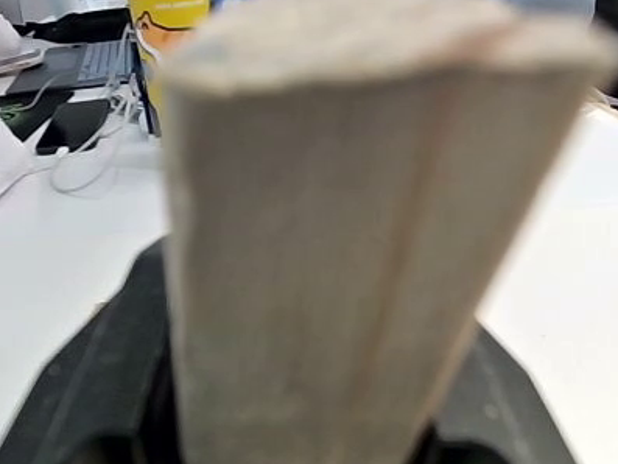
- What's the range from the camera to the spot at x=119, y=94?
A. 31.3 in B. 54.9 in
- A
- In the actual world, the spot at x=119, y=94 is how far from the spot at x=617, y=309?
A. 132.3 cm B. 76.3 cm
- B
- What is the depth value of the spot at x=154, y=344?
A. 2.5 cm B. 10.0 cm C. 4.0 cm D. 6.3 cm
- D
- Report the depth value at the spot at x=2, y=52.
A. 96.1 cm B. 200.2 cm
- A
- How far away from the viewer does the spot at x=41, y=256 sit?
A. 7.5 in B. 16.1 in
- B
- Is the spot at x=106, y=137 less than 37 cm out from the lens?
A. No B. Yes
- A
